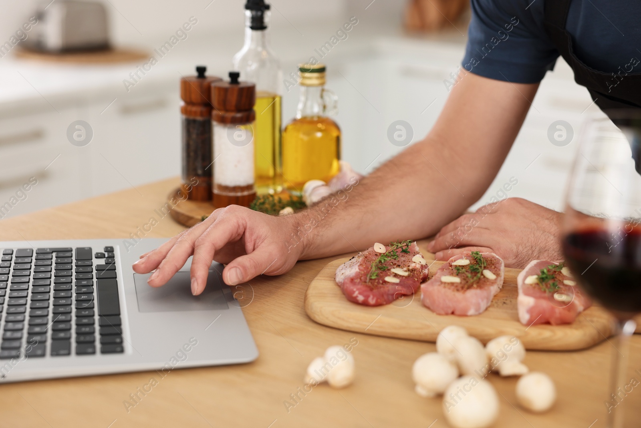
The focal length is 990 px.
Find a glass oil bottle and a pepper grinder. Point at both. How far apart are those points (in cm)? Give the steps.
Glass oil bottle: pixel (311, 133), depth ≈ 139.2 cm
Pepper grinder: pixel (233, 142), depth ≈ 131.3 cm
Offset across the image ≈ 10.3 cm
Depth offset = 139.2 - 131.3 = 7.9 cm
Distance = √(offset across the image² + depth offset²) = √(10.3² + 7.9²) = 13.0 cm
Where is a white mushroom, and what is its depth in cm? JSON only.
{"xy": [332, 368], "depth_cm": 91.1}
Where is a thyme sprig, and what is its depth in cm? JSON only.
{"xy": [388, 257], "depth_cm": 110.2}
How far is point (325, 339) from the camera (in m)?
1.002
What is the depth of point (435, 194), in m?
1.306
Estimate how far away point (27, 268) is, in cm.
107.6
